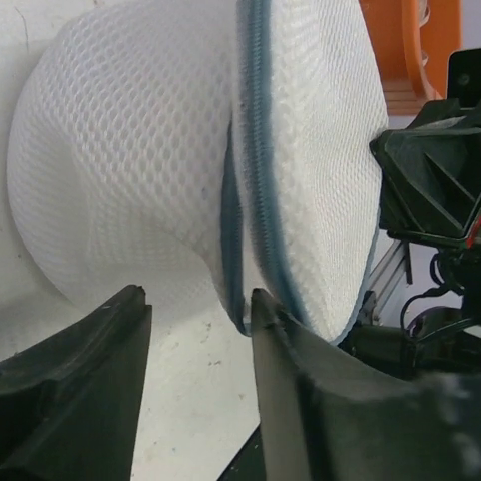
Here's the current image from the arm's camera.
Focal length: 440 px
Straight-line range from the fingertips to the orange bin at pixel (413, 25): 0.304 m.
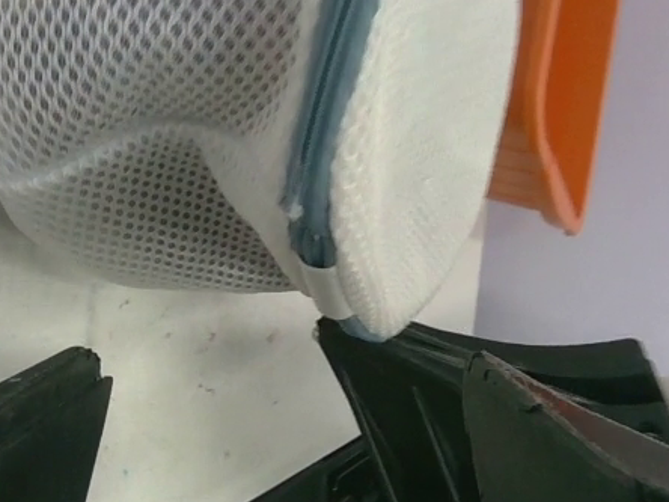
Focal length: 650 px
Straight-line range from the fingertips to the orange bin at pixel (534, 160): 0.377 m.
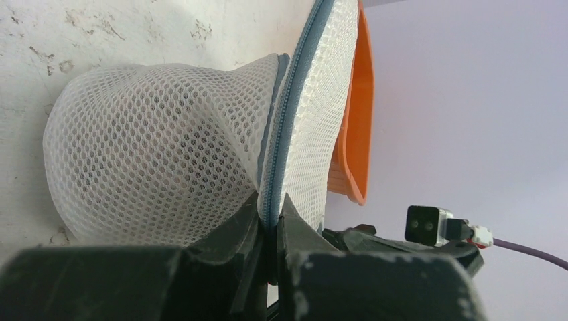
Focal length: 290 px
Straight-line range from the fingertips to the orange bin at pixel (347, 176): 0.358 m.
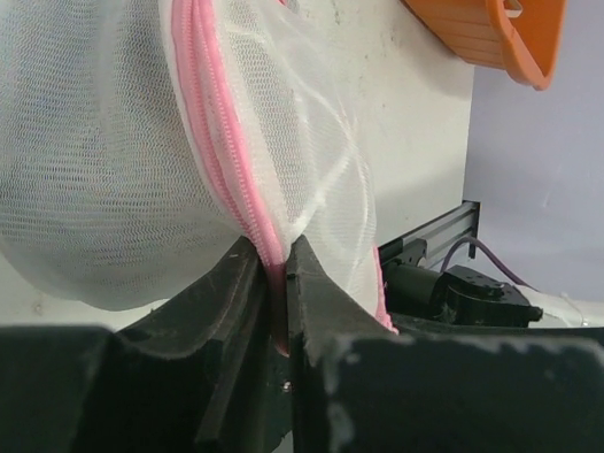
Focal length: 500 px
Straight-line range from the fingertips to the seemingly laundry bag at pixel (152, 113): 0.054 m.
